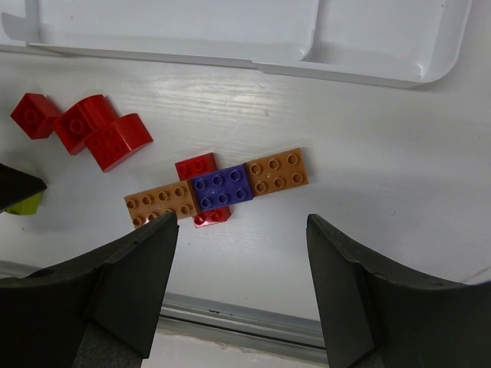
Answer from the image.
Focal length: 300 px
Prompt: Because of the red square plastic brick @ column 34, row 114, which side of the frame is the safe lane, right or left?
Response: right

Prompt: If I want a cropped picture showing the red square plastic brick @ column 34, row 114 without the blue-purple brick @ column 225, row 187, should I cut from the left or right side?
Response: right

Prompt: Nudging the white plastic tray @ column 403, row 44 so it sits further from the image's vertical centre line means moving it which way, right or left?
Response: right

